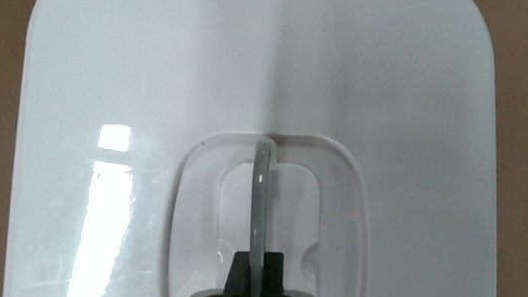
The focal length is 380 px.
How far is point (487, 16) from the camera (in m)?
0.365
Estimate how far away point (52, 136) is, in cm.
17.7
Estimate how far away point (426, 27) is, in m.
0.199
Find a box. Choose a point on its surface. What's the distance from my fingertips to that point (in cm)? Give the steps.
Where the fingertips would meet: at (257, 276), depth ~ 16.4 cm
Box: at (81, 88), depth ~ 18.2 cm
Ahead = object depth - fingertip depth = 18.2 - 16.4 = 1.8 cm
Right of the fingertips ~ -8.5 cm
Down from the fingertips ~ -8.3 cm
Total distance = sqrt(ahead**2 + right**2 + down**2) = sqrt(1.8**2 + (-8.5)**2 + (-8.3)**2) = 12.0 cm
